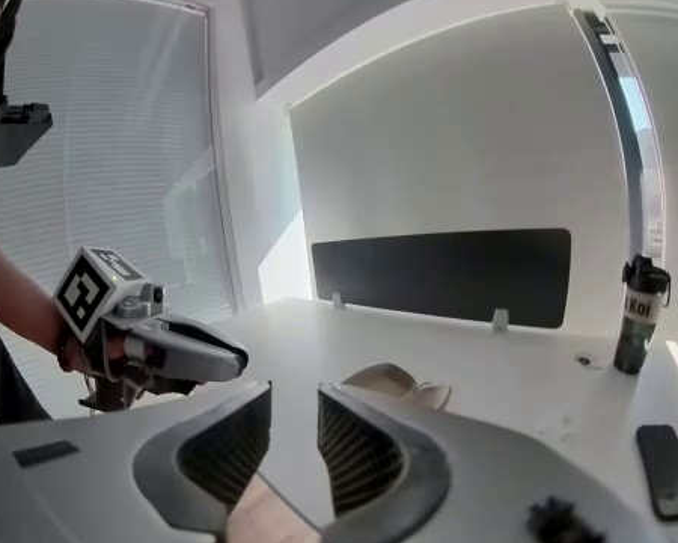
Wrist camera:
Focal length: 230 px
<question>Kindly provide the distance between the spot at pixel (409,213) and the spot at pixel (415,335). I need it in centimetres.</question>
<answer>Around 42.9 cm.</answer>
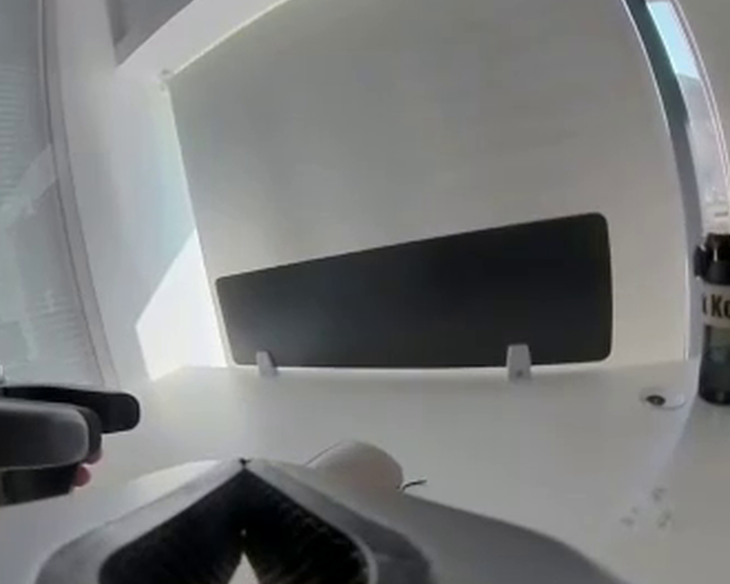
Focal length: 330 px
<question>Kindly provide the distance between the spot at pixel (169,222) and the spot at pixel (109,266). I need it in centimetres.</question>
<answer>Around 25.8 cm.</answer>
